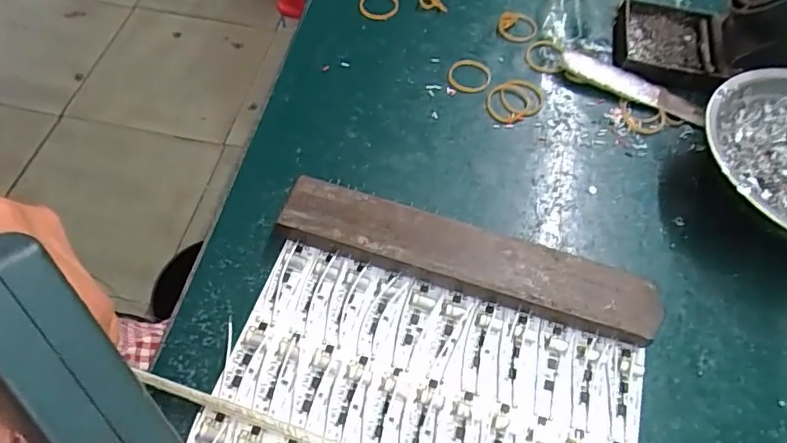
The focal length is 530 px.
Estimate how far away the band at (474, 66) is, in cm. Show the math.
Edges: (446, 76), (491, 76)
Physical size ≈ 3.0 cm
Size in the image = 491 - 446 = 45 px
Depth = focal length · physical size / size in the image = 530 · 3.0 / 45 = 35.3 cm
